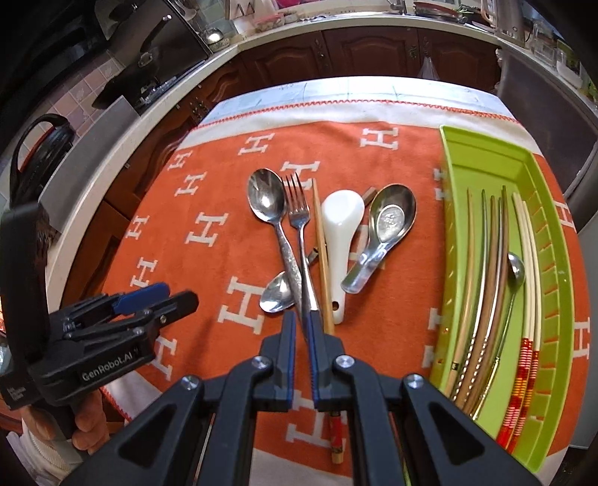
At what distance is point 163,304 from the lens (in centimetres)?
14.1

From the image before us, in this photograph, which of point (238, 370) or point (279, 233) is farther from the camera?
point (279, 233)

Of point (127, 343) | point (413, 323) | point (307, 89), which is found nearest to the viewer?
point (127, 343)

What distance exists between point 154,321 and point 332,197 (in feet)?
0.575

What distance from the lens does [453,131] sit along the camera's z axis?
6.47 inches

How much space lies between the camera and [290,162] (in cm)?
26.0

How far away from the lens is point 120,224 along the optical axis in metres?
0.381

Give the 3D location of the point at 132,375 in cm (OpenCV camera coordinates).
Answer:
(-20.1, 14.1, 19.2)

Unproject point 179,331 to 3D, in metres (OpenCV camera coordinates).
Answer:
(-0.123, 0.075, 0.201)

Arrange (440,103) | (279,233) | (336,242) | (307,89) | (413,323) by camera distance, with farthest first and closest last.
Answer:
(307,89) → (440,103) → (279,233) → (336,242) → (413,323)

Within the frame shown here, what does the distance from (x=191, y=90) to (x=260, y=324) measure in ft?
2.277

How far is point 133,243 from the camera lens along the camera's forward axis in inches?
11.58

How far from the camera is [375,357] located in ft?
0.482

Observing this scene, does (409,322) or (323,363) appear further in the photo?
(409,322)

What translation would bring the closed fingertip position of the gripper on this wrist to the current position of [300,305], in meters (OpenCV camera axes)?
(-0.001, 0.001, 0.046)

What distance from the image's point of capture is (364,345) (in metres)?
0.153

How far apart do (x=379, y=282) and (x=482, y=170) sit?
182 mm

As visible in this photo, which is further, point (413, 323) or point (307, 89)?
point (307, 89)

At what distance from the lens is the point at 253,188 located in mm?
230

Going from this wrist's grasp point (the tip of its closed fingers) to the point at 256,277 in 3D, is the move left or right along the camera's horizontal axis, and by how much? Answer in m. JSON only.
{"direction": "left", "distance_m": 0.041}

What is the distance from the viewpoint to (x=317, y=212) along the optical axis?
19.0cm

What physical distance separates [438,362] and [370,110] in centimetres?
32.3

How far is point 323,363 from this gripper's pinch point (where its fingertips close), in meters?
0.050

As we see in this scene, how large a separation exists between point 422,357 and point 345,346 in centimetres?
5.9

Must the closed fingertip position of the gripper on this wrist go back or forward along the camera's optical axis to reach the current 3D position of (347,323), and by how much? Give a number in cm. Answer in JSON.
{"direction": "forward", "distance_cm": 3.5}

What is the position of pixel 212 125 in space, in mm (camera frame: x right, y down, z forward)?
(-181, -276, 393)

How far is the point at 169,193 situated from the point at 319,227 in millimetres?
275
